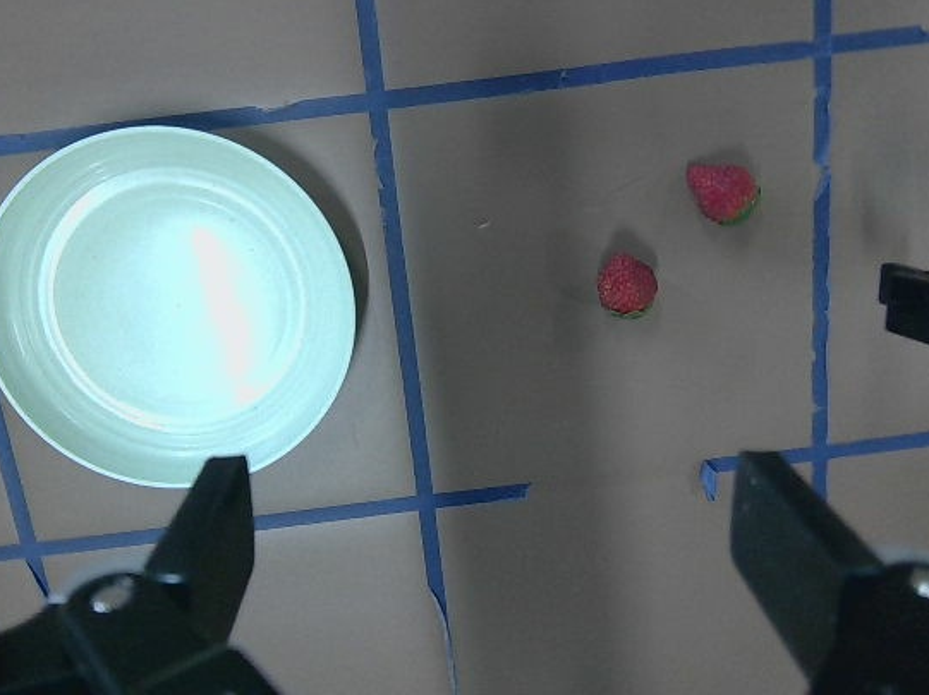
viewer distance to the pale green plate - 439 millimeters
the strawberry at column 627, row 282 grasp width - 31 millimeters
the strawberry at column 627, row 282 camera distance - 425 millimeters
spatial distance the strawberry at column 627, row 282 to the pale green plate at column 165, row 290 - 249 millimeters
